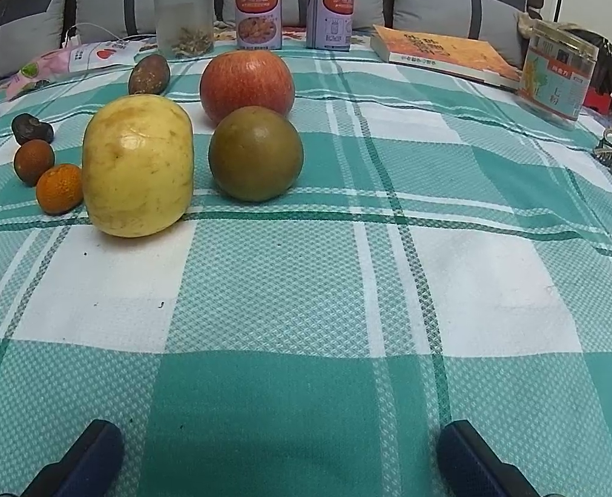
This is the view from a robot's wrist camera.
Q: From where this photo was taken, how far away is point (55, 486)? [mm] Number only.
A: 57
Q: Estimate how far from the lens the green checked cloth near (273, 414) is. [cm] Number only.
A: 10.8
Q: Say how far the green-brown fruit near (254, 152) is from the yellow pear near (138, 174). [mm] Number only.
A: 55
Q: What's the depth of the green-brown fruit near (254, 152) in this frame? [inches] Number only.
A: 6.7
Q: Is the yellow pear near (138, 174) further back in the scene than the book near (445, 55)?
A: Nope
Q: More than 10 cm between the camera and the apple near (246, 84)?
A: Yep
